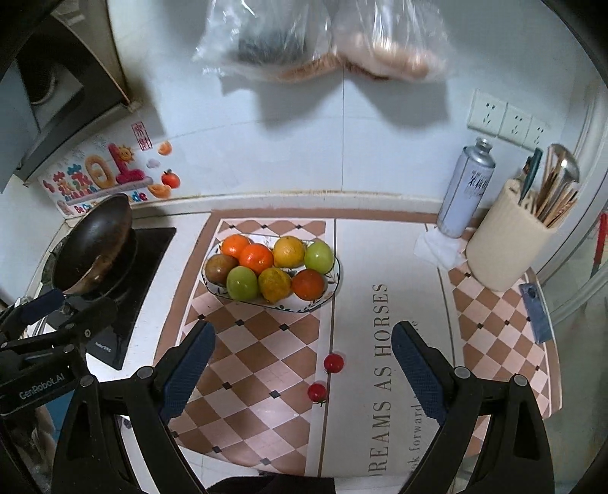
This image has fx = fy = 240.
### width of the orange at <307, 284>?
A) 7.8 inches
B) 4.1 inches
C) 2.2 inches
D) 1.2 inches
C) 2.2 inches

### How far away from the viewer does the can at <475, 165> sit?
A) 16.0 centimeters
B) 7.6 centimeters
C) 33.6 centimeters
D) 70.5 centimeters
C) 33.6 centimeters

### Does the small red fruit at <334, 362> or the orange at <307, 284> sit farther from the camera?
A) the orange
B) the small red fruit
A) the orange

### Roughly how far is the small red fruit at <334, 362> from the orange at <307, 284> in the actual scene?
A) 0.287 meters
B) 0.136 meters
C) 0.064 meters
B) 0.136 meters

